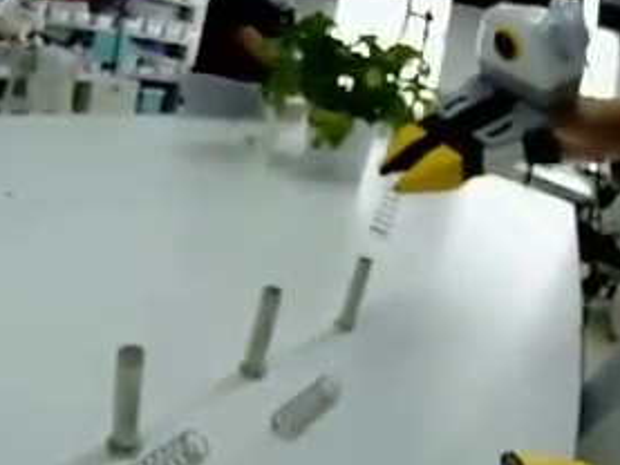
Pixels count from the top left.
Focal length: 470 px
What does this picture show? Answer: A gripper with yellow-tipped jaws holds a coil spring above one of several upright metal pins on a white table, with a leafy green plant and a person in the background.
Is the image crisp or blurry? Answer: It is rather blurry, with little fine detail.
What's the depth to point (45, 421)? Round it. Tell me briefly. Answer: Depth: 8 inches.
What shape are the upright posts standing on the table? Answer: They are slim cylinders with wider bases.
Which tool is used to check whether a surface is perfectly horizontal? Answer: A spirit level
